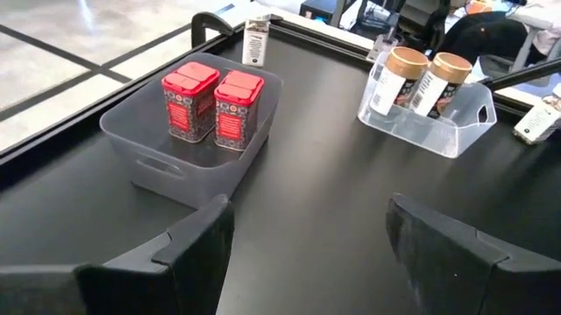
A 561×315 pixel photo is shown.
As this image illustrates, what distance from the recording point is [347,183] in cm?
39.5

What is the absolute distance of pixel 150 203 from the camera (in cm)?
32.2

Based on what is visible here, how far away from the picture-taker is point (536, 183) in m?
0.466

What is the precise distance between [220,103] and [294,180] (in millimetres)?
138

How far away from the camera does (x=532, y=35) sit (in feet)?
7.260

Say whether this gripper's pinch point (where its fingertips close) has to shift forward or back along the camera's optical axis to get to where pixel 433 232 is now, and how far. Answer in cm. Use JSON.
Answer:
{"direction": "back", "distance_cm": 3.4}

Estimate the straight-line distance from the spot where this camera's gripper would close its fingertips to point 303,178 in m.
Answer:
0.278

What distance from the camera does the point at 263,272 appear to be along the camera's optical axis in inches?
11.31

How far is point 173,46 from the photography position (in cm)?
242.9

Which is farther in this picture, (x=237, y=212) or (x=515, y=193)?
(x=515, y=193)

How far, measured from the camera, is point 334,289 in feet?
0.939

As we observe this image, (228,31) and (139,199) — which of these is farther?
(228,31)

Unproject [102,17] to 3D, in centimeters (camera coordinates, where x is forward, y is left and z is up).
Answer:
(260.3, 167.9, 132.3)

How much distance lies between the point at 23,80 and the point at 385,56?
226.8cm

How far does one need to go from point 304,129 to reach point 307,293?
261mm

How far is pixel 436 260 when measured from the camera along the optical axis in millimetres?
75

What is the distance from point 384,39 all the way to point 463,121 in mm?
351

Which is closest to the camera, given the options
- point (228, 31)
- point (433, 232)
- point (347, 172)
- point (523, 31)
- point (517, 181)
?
point (433, 232)

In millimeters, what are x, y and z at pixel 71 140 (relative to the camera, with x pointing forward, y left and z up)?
(363, 274, 26)

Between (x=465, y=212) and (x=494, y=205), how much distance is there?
0.059m

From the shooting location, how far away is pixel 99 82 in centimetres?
191.1

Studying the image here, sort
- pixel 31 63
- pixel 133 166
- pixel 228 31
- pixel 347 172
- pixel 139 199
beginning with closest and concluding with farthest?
pixel 133 166 < pixel 139 199 < pixel 347 172 < pixel 228 31 < pixel 31 63

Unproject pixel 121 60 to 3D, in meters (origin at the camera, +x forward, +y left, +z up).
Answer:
(2.142, 1.231, 0.759)

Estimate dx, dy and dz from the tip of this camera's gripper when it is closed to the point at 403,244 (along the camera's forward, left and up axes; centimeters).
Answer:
(-1.8, -2.9, -0.8)

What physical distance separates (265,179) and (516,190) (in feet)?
1.315

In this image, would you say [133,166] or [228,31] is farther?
[228,31]

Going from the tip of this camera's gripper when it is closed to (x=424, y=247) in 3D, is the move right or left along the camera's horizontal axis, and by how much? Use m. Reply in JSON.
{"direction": "right", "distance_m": 0.030}
